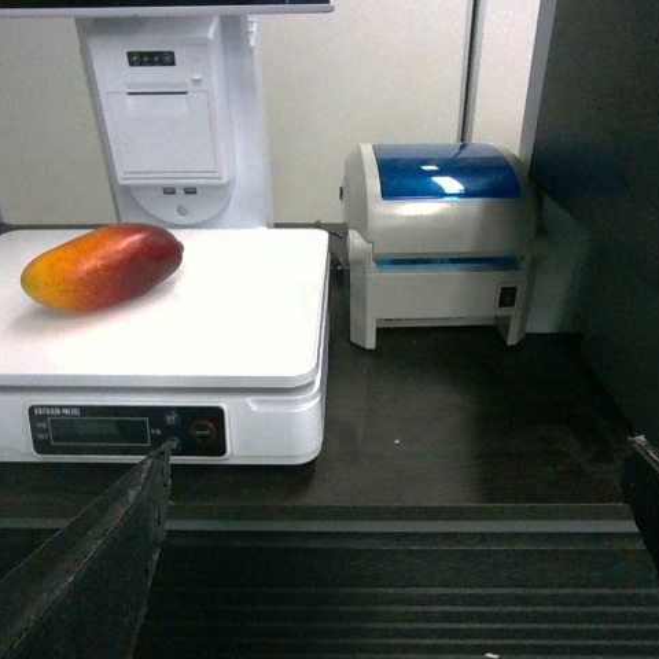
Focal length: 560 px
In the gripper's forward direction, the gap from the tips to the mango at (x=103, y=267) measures 29.9 cm.
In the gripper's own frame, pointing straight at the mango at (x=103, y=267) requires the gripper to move down.
